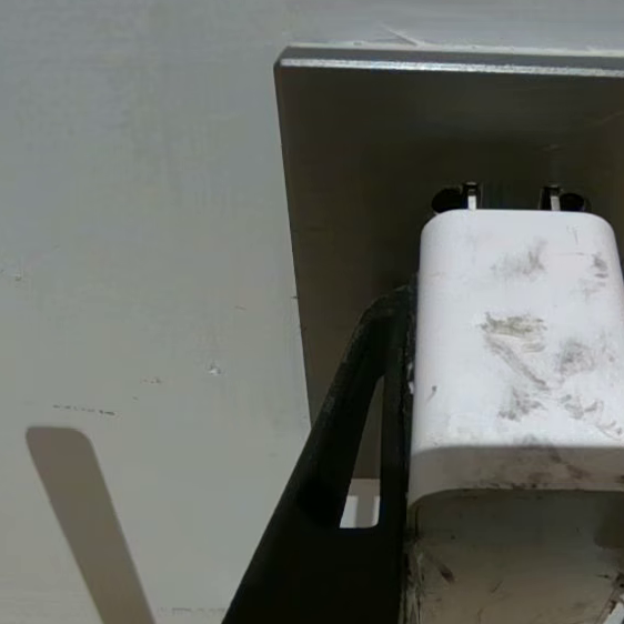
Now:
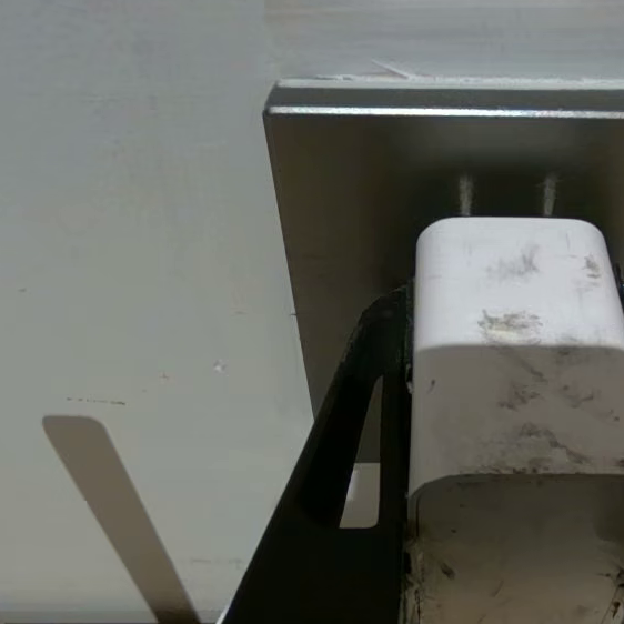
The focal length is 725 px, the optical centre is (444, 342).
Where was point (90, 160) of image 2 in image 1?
[98, 132]
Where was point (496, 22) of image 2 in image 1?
out of view
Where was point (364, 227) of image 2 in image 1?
[370, 197]
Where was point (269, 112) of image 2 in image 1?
[280, 66]
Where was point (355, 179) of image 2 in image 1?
[363, 142]
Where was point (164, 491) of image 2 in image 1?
[149, 521]
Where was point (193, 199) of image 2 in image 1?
[199, 176]
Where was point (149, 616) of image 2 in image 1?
out of view
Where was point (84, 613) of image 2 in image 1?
out of view
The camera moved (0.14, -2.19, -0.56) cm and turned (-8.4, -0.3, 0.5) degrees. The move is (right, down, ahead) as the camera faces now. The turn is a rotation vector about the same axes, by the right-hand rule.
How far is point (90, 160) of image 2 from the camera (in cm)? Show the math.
Same point in image 1: (98, 132)
Lens distortion: small
With the camera's turn undone = (98, 132) rotated by (8.4, 0.3, -0.5) degrees = (81, 15)
Parallax in y = 15 - 160 = -145 px
Pixels from centre = 15 - 342 = -327 px
Depth = (focal length * move down - pixels from centre * move ahead) / parallax = (725 * (-2.19) - (-327) * (-0.56)) / (-145) = (-1587.75 - 183.12) / (-145) = -1770.87 / (-145) = 12.2 cm
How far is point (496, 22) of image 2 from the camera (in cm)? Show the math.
Same point in image 1: out of view, so can't triangulate
Depth by eye ~ 10.5 cm
